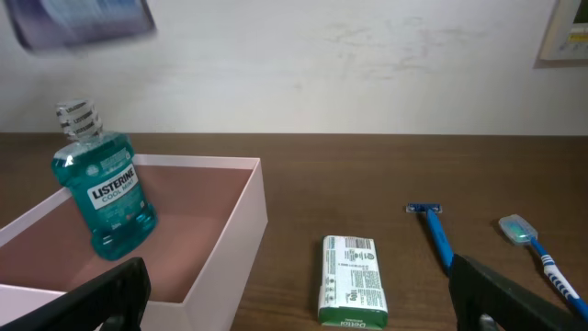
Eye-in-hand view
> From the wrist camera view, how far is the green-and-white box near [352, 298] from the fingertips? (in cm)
17.8 centimetres.
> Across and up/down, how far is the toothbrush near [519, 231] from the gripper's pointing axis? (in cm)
25.0 centimetres right, 13.1 centimetres down.
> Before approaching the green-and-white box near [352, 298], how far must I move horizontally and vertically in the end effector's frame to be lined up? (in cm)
5.0 centimetres right, 13.3 centimetres down.
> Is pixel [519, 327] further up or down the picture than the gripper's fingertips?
Down.
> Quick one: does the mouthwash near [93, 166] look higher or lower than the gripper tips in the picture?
Higher.
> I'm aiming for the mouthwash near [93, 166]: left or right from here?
Left.
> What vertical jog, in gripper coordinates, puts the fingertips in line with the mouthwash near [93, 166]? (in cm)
4.9 centimetres down.
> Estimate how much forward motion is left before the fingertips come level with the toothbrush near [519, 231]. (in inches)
7.7 inches.
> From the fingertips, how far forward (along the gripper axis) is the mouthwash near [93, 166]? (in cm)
18.5 centimetres.
